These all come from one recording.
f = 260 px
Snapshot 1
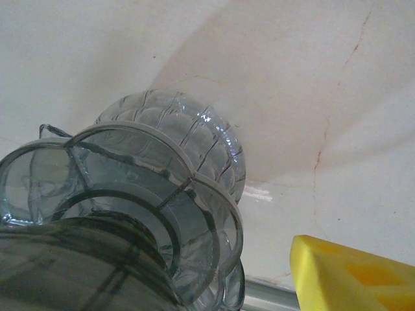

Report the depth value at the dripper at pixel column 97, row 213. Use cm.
About 9.0 centimeters.

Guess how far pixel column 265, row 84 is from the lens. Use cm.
About 17.1 centimeters.

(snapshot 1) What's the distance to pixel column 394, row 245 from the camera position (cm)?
About 20.5 centimeters.

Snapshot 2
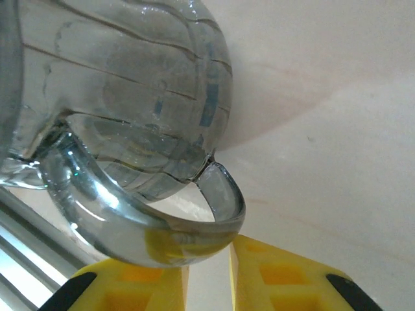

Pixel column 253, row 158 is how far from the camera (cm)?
About 12.3 centimeters.

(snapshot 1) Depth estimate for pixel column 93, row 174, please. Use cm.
About 8.7 centimeters.

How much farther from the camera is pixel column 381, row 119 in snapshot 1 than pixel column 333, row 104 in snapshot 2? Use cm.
6.5 centimeters.

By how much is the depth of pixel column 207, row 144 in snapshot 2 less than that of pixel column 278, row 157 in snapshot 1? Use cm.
6.5 centimeters.

